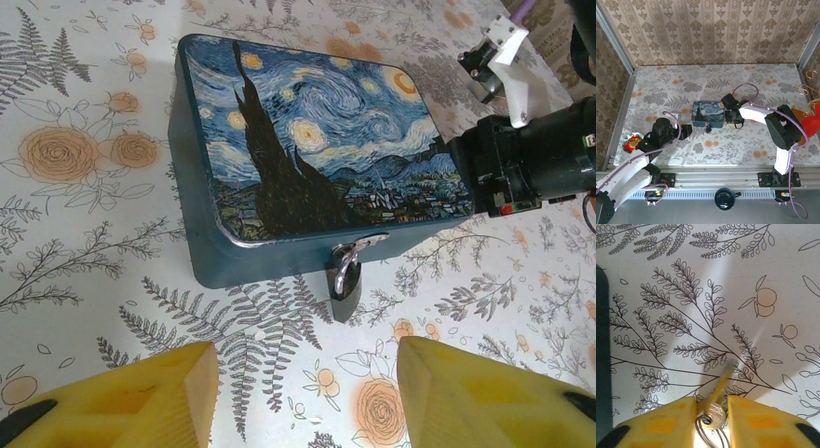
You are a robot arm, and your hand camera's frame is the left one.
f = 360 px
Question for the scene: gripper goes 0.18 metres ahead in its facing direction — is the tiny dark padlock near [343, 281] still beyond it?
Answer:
no
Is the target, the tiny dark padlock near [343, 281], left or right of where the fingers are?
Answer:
right
